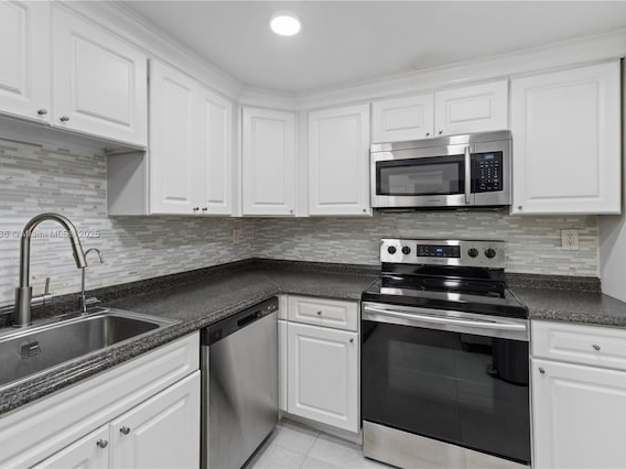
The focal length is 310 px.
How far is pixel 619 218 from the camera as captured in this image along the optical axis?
163 centimetres

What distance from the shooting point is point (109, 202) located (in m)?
1.64

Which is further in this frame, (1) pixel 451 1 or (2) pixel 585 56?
(2) pixel 585 56

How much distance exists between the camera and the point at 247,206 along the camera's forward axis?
2.21 metres

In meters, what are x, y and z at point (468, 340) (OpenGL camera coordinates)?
(0.77, -0.52, -1.55)

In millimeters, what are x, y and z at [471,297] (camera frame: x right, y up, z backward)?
(832, -333, -1653)

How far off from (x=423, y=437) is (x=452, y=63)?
2.10 metres

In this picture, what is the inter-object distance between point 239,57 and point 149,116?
65cm

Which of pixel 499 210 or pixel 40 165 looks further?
pixel 499 210

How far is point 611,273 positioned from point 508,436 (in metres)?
1.04

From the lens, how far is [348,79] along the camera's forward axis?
209 cm

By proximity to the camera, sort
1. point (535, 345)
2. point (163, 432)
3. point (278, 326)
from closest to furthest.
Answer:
point (163, 432) → point (535, 345) → point (278, 326)

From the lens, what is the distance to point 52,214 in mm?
1212

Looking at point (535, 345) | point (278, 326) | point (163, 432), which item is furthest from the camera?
point (278, 326)

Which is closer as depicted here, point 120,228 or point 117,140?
point 117,140

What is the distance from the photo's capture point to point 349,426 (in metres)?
1.81

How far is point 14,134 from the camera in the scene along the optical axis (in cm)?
124

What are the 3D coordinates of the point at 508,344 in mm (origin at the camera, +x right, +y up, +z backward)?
(926, -519, -1489)

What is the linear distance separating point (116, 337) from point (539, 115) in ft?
7.93

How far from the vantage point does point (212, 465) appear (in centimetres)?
140

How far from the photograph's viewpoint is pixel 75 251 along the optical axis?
1208 millimetres

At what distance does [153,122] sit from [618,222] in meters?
2.44

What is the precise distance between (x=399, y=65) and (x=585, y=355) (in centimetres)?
177
